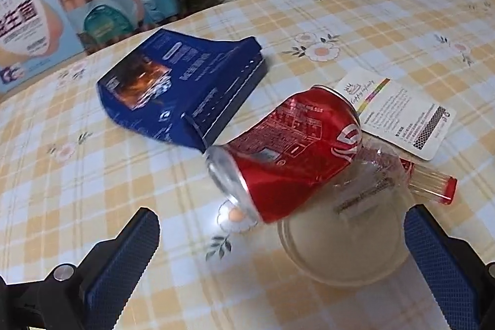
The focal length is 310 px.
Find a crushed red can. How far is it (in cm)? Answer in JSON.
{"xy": [274, 166], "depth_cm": 17.3}
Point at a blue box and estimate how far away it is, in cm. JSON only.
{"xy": [178, 87], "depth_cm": 29.9}
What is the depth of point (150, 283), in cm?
17.5
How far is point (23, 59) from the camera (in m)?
0.453
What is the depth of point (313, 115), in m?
0.202
